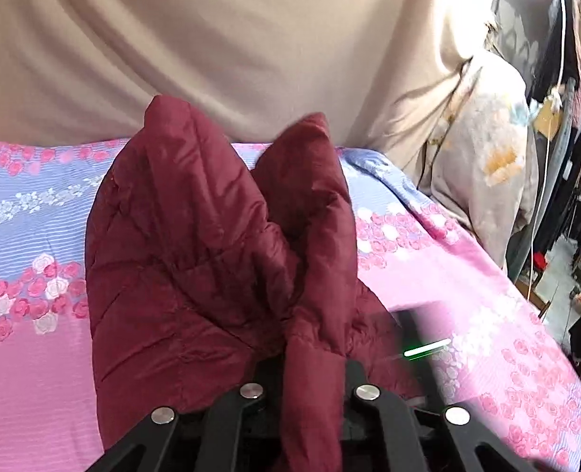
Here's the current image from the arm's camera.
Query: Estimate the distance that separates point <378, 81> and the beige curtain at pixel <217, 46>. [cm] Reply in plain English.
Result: About 39.6 cm.
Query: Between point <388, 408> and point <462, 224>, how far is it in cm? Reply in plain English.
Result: Somewhere around 69.9 cm.
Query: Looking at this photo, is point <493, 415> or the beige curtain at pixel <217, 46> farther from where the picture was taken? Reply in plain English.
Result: That's the beige curtain at pixel <217, 46>.
